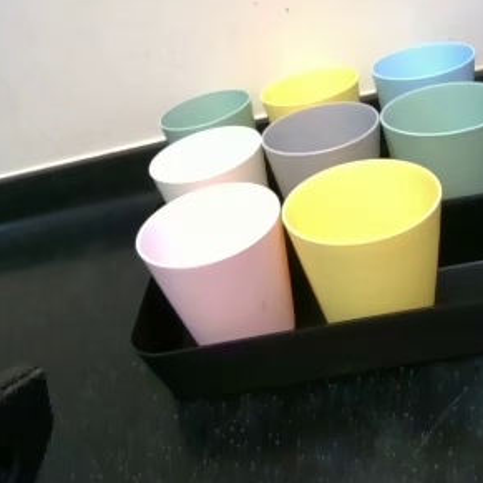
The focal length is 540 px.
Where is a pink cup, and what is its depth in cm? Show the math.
Location: (209, 239)
Endpoints: (202, 190), (227, 339)
Apparent size = √((227 - 202)² + (339 - 190)²) = 151 px
True size ≈ 8.4 cm
Distance = focal length × true size / apparent size = 540 × 8.4 / 151 = 30.0 cm
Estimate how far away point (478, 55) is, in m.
0.463
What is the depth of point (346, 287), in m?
0.253
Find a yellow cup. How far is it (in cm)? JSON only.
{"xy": [361, 213], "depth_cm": 30.1}
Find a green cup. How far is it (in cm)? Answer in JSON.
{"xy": [219, 108], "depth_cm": 44.6}
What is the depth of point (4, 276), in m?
0.455
